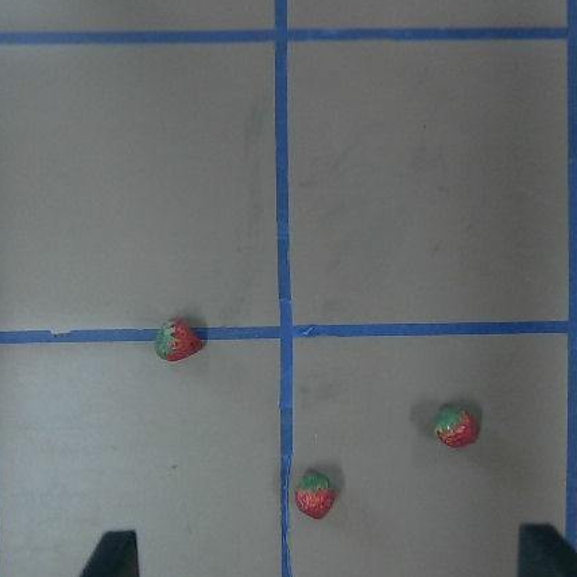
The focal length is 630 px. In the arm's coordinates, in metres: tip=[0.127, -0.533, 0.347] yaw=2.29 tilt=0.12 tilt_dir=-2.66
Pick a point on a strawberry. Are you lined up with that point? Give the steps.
Strawberry: pixel (177, 343)
Spot straight below the gripper: (285, 393)
Error right in the image ≈ -0.083 m
Error up in the image ≈ 0.043 m
Image right, in the arm's axes = (cos(yaw), sin(yaw)) = (cos(2.29), sin(2.29)) = (-0.659, 0.752)
Image up, in the arm's axes = (-sin(yaw), cos(yaw)) = (-0.752, -0.659)
Move = error right × image right + error up × image up = -0.083 × (-0.659, 0.752) + 0.043 × (-0.752, -0.659) = (0.022, -0.091) m
New position = tip + move = (0.127, -0.533) + (0.022, -0.091) = (0.149, -0.624) m
Length of the move = √(0.022² + (-0.091)²) = 0.094 m
Lined up (within 0.02 m)? 0.094 ≥ 0.02, so no
